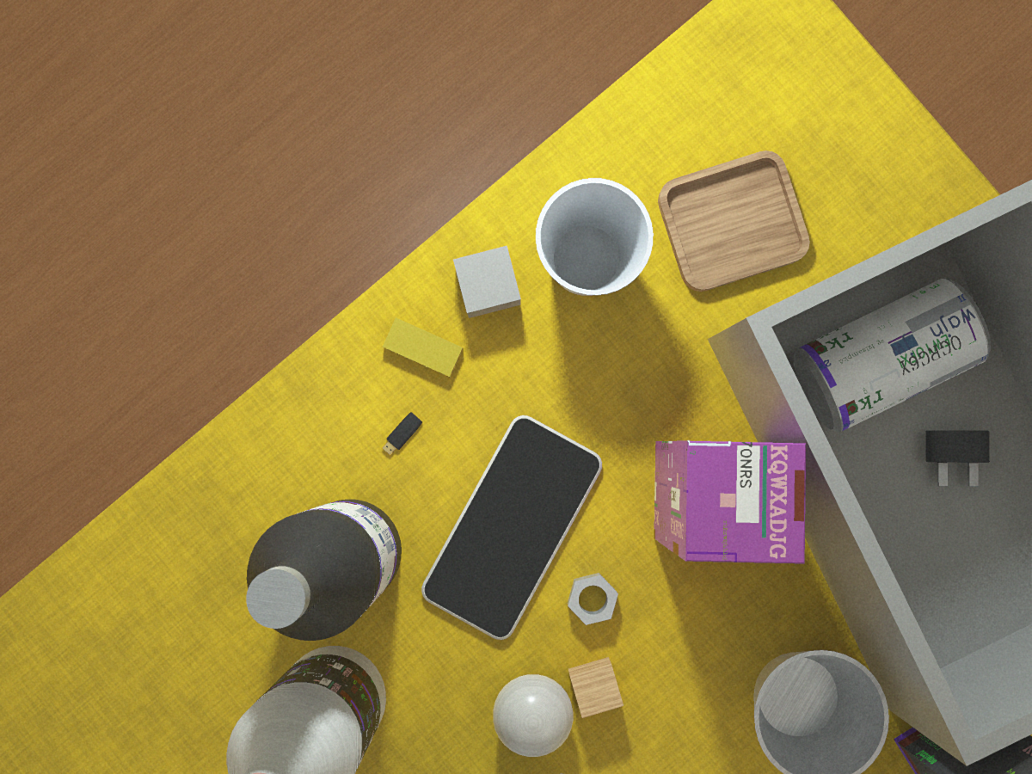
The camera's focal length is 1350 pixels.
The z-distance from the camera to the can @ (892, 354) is 92.5 centimeters.
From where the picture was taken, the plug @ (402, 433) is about 98.7 centimeters away.
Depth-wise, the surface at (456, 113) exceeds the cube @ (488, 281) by 94.8 centimeters.
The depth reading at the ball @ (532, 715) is 92.9 centimeters.
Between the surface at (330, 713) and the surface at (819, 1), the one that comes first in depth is the surface at (330, 713).
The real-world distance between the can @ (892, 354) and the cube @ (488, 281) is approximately 28.4 centimeters.
